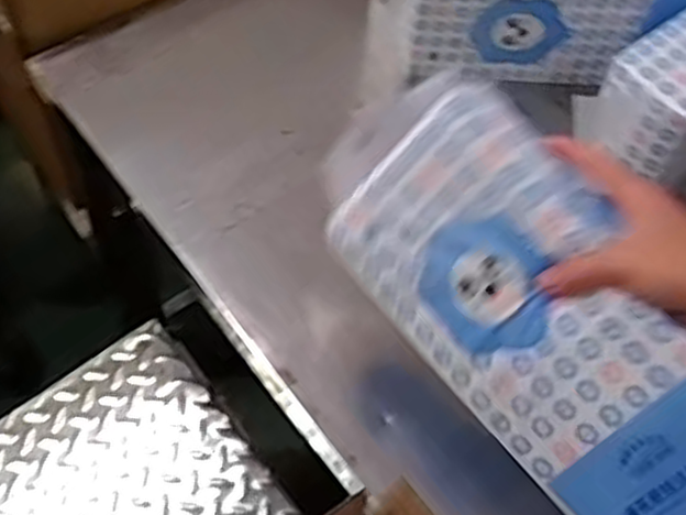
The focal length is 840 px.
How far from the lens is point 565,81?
0.997 metres

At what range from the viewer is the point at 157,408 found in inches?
42.74

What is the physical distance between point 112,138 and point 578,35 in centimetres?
53.4

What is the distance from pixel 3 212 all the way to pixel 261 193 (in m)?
0.965

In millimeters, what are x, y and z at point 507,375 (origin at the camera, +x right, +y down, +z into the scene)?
(117, 82, 624)

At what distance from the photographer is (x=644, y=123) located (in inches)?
31.82

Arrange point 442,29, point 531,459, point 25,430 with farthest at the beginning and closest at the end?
point 25,430
point 442,29
point 531,459

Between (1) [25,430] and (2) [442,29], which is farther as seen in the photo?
(1) [25,430]

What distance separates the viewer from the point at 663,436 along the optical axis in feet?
1.911

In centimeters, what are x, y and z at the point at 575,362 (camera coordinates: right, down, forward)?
(15.8, 6.9, 59.4)

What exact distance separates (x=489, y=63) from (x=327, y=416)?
464 mm

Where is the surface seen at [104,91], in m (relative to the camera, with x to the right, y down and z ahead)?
(-0.274, -0.191, 0.929)

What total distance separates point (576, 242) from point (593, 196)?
4.8 cm

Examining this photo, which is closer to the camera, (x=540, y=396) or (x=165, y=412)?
(x=540, y=396)

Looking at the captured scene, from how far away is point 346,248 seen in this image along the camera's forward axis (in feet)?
2.153

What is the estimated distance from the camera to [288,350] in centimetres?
77.8

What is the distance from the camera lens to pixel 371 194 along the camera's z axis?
0.633 m

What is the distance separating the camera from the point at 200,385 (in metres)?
1.113

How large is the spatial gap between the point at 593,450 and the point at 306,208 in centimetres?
38.0

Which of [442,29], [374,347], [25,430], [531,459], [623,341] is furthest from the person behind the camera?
[25,430]

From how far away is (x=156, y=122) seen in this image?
2.997 ft

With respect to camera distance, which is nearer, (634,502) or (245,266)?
(634,502)

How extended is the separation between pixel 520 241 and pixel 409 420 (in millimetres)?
228
